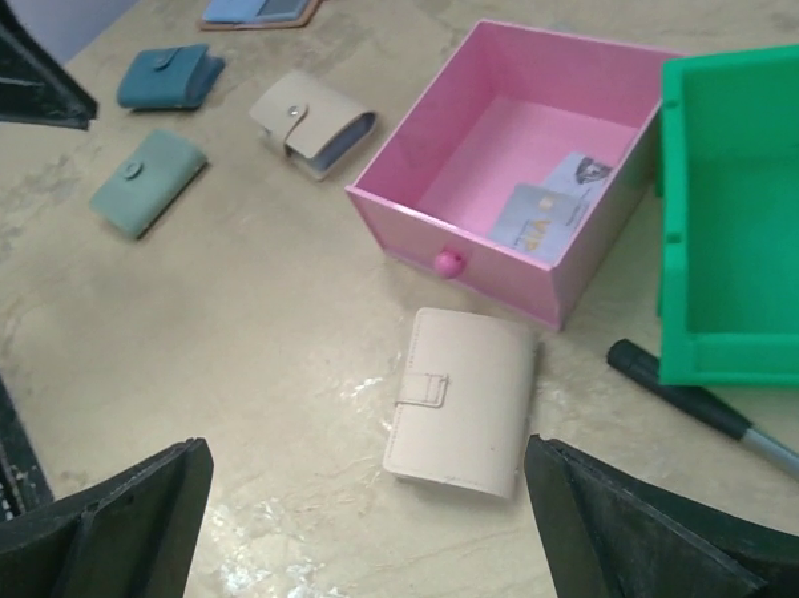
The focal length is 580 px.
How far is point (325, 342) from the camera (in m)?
0.423
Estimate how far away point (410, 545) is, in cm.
33.9
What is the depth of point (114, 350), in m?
0.492
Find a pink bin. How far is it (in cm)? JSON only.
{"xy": [540, 96], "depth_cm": 44.2}
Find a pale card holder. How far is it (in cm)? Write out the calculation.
Location: (461, 417)
Opposite edges: (447, 484), (483, 317)
Span in pixels = √((483 − 447)² + (484 − 317)²) = 171 px
Actual span ≈ 10.3 cm
Depth = focal length × actual span / span in pixels = 580 × 10.3 / 171 = 34.9 cm
